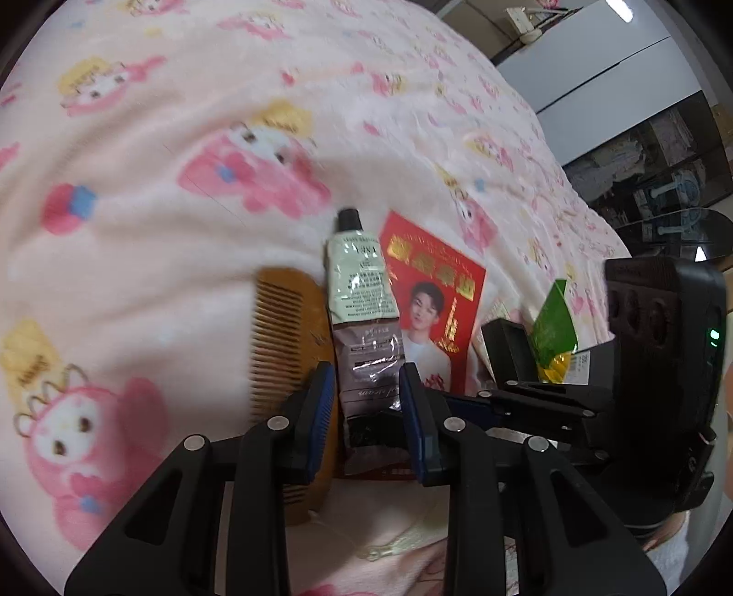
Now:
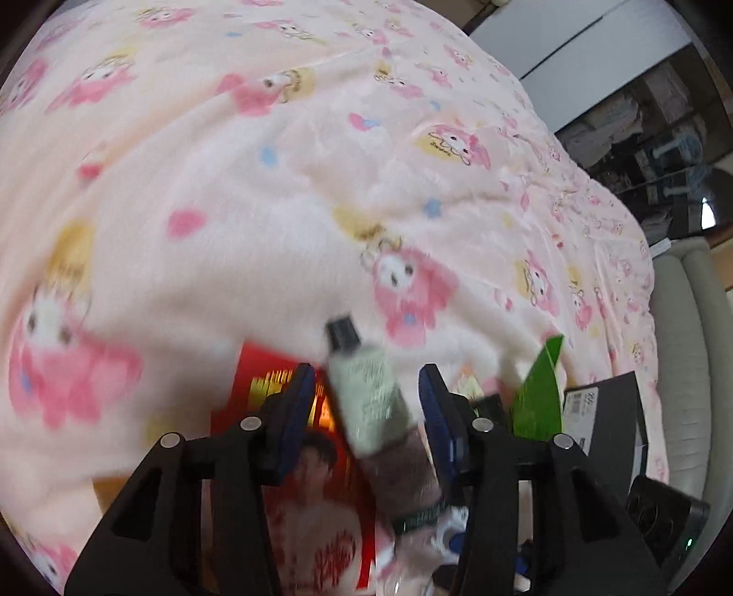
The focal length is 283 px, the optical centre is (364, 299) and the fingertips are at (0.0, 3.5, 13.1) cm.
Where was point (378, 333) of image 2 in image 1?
[458, 239]
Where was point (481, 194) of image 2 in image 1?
[507, 187]
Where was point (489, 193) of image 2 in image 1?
[513, 189]
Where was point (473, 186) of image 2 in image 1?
[504, 180]
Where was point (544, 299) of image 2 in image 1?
[548, 273]
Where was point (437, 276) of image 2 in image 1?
[485, 222]
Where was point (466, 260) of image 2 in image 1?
[499, 222]
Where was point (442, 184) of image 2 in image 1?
[486, 172]
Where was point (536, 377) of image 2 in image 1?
[550, 308]
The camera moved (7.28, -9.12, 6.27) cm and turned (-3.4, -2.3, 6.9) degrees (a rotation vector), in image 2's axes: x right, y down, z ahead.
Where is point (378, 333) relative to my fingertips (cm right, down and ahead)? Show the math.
In image 1: (458, 239)
Lens distortion: small
With the camera's turn undone = (458, 239) rotated by (3.4, 2.3, -6.9) degrees = (463, 208)
Disparity in y = 208 − 333 = -125 px
Pixels from centre = 208 − 299 = -91 px
Depth = (focal length × move down − pixels from centre × move ahead) ÷ disparity = (283 × (-9.12) − (-91) × 6.27) ÷ (-125) = (-2580.96 − (-570.57)) ÷ (-125) = -2010.39 ÷ (-125) = 16.1 cm
Right of the camera = (x − centre x) × depth ÷ focal length = (378 − 364) × 16.1 ÷ 283 = 0.8 cm
Down from the camera = (y − centre y) × depth ÷ focal length = (333 − 299) × 16.1 ÷ 283 = 1.9 cm
Offset = (right, down, depth) − fingertips = (0.8, 1.9, 16.1) − (0.0, 3.5, 13.1) = (0.8, -1.6, 3.0) cm
Between the fingers? no
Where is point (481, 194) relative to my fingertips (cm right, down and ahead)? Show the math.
In image 1: (507, 187)
Lens distortion: too large to triangulate
Depth by eye ≈ 25.2 cm
Right of the camera ≈ 11.8 cm
Down from the camera ≈ -10.5 cm
Offset = (right, down, depth) − fingertips = (11.8, -10.5, 25.2) − (0.0, 3.5, 13.1) = (11.8, -14.0, 12.1) cm
Between the fingers? no
